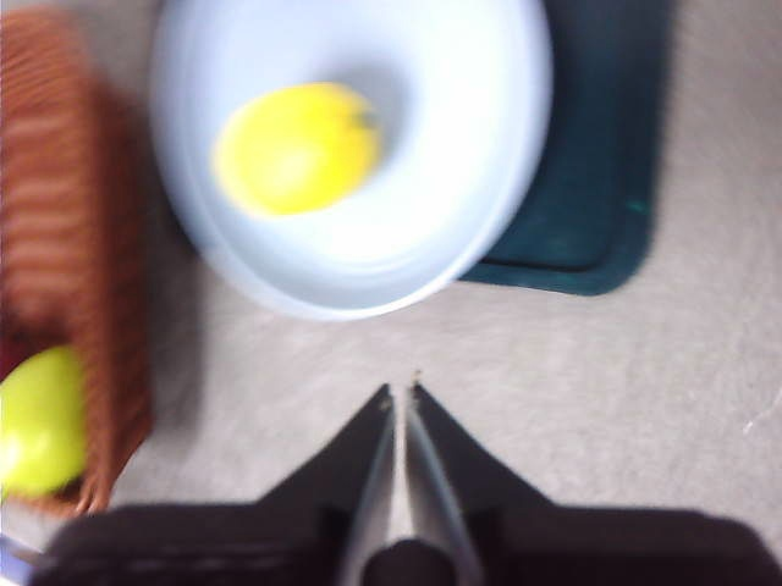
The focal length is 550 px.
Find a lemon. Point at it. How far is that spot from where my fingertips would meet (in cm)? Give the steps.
Where the fingertips would meet: at (405, 423), depth ≈ 12.3 cm
Lemon: at (296, 147), depth ≈ 22.0 cm
Ahead = object depth − fingertip depth = 22.0 − 12.3 = 9.7 cm
Right of the fingertips ≈ -4.3 cm
Down from the fingertips ≈ -8.7 cm
Total distance = √(ahead² + right² + down²) = √(9.7² + (-4.3)² + (-8.7)²) = 13.7 cm
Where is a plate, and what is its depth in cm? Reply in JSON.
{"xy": [477, 147], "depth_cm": 23.3}
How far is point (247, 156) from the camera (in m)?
0.227
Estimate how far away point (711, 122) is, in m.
0.206
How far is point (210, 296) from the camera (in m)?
0.333
